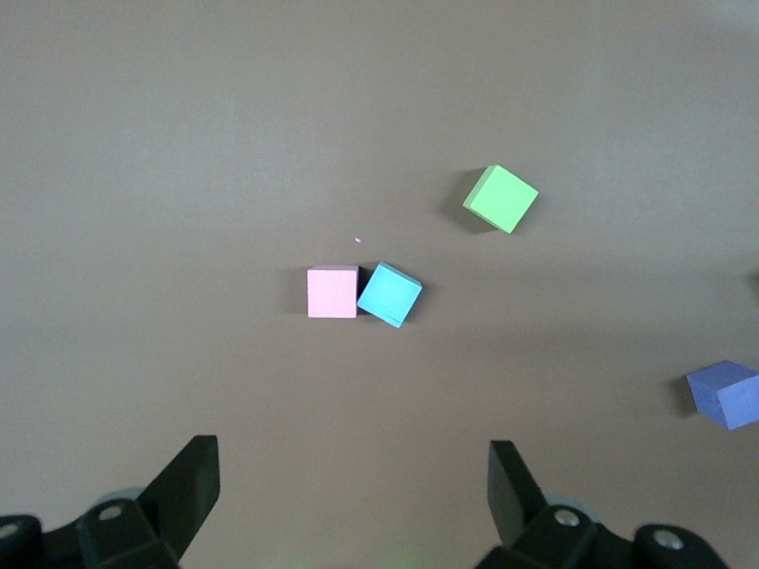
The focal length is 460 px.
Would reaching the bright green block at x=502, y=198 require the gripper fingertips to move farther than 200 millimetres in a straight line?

Yes.

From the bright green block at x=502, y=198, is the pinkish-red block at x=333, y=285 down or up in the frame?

down

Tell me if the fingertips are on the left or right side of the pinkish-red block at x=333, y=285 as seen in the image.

right

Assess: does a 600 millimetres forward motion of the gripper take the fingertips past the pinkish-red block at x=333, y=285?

Yes.

